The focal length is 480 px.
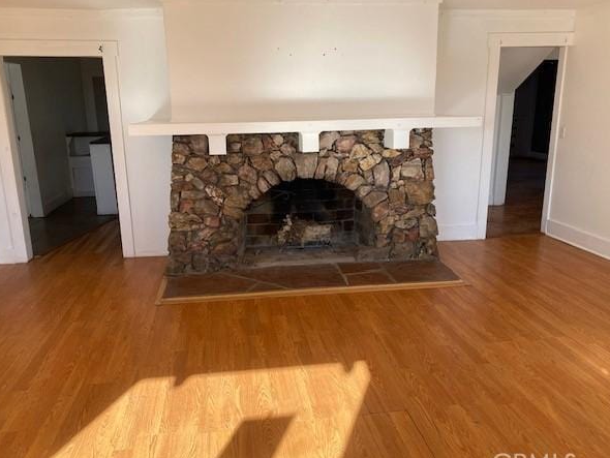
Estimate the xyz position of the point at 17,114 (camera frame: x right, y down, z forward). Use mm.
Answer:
(-3515, -1401, 5841)

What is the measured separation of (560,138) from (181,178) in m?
3.73

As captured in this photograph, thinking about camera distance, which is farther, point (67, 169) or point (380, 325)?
point (67, 169)

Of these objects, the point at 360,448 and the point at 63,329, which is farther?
the point at 63,329

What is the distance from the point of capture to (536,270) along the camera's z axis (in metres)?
3.99

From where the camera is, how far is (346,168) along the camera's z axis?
397 centimetres

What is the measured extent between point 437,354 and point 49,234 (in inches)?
178

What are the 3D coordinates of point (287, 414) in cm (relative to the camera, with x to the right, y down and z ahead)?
(-8, 85, 221)

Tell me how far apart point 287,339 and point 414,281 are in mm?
1298

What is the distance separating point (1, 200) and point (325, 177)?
9.51 feet

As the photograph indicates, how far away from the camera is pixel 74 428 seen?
6.95 ft

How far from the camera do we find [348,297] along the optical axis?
3.50m

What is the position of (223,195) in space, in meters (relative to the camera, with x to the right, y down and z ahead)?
(-0.66, -0.27, 3.91)

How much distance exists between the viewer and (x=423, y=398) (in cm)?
230

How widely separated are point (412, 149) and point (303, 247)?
1.36 m

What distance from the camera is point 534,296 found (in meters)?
3.47

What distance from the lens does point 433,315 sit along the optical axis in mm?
3181

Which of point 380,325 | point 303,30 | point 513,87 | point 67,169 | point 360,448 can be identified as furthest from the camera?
point 67,169

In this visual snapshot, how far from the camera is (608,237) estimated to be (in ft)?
14.0

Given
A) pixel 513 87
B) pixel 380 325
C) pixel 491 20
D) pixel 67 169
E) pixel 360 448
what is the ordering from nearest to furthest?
pixel 360 448 → pixel 380 325 → pixel 491 20 → pixel 513 87 → pixel 67 169

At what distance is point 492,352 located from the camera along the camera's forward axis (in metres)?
2.72

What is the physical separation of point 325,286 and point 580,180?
110 inches

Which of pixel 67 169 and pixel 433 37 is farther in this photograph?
pixel 67 169
